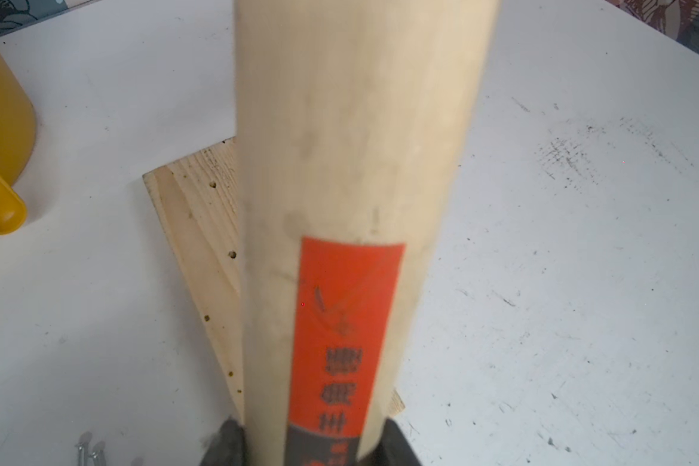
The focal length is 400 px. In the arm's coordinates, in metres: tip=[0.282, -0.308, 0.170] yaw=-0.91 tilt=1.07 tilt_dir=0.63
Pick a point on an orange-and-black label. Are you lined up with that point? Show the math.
Orange-and-black label: pixel (346, 350)
Spot straight below the gripper: (307, 437)
Error right in the picture ≈ 0.004 m
Error up in the picture ≈ 0.007 m
Picture right, in the arm's axes = (cos(yaw), sin(yaw)) = (cos(-0.91), sin(-0.91)) = (0.614, -0.790)
Picture up, in the arm's axes = (-sin(yaw), cos(yaw)) = (0.790, 0.614)
Move = error right × picture right + error up × picture up = 0.004 × (0.614, -0.790) + 0.007 × (0.790, 0.614) = (0.008, 0.001) m
Target = tip + move = (0.282, -0.308) + (0.008, 0.001) = (0.290, -0.307) m
Distance to move = √(0.008² + 0.001²) = 0.008 m
Lined up (within 0.02 m)? 0.008 < 0.02, so yes
